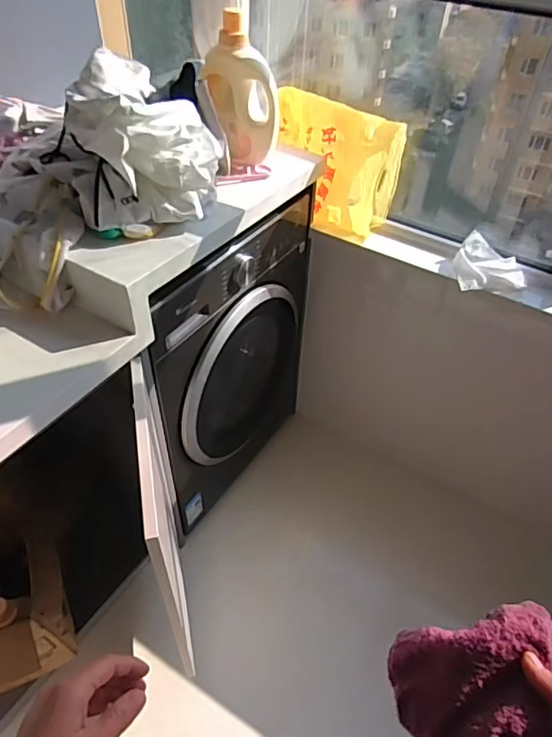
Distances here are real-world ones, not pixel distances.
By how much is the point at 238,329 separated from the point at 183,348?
0.585 ft

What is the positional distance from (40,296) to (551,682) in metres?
0.881

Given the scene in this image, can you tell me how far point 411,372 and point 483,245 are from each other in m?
0.902

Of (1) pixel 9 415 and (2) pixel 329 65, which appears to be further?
(2) pixel 329 65

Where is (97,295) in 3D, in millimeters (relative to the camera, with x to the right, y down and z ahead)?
(-301, -120, 867)

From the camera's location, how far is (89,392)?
82.2cm

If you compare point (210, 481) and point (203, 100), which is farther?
point (210, 481)

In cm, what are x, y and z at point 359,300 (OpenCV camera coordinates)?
(36.8, -29.0, 223.8)

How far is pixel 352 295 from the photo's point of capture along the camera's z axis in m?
2.261

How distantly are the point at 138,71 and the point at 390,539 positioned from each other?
192.4 centimetres

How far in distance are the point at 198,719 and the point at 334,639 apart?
3.379 ft

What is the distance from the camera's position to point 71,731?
1.092 feet

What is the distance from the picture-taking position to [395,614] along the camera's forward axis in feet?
6.742

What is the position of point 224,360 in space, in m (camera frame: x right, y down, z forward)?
(-0.122, -0.015, 1.216)

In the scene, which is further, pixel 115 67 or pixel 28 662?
pixel 115 67

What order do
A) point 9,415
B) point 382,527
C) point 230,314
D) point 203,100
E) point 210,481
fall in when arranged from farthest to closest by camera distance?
point 382,527 → point 210,481 → point 230,314 → point 203,100 → point 9,415

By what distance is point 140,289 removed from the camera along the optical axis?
0.844 meters

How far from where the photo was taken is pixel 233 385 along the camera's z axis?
129.9cm

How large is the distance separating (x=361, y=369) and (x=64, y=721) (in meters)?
2.071

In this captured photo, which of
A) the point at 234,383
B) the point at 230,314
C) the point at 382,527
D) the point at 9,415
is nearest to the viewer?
the point at 9,415

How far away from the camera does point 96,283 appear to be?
0.848m

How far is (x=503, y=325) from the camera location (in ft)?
5.719

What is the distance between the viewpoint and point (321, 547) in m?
2.129
